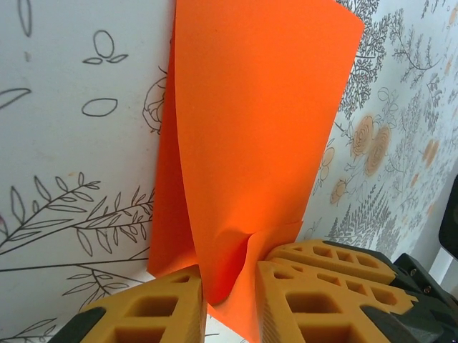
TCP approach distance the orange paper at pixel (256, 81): 1.3 inches
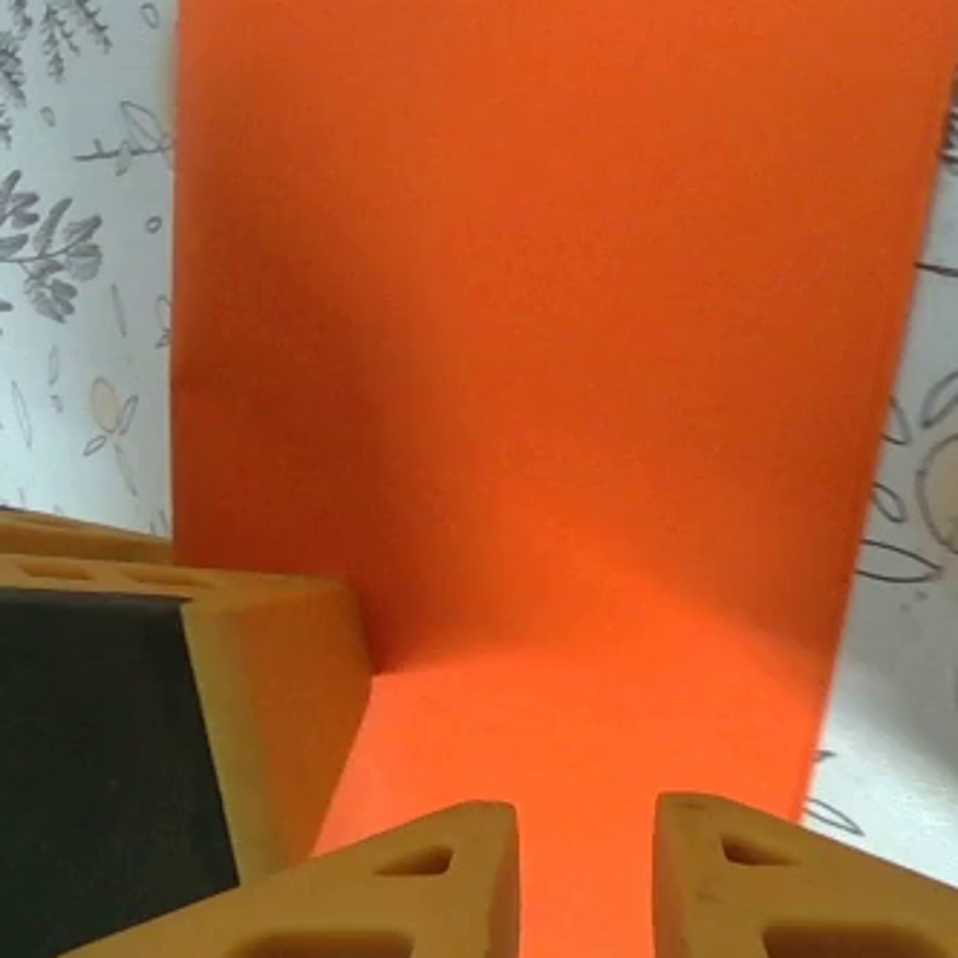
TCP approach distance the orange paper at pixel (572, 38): 1.9 inches
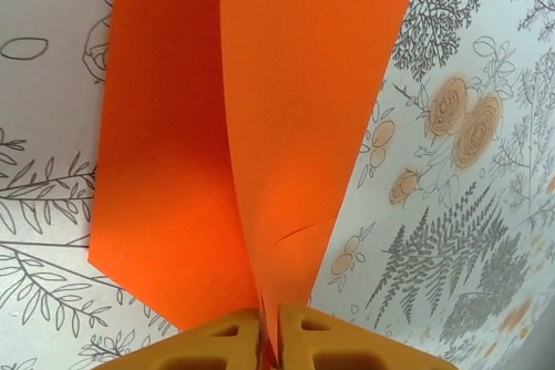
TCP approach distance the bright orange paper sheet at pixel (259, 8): 1.6 inches
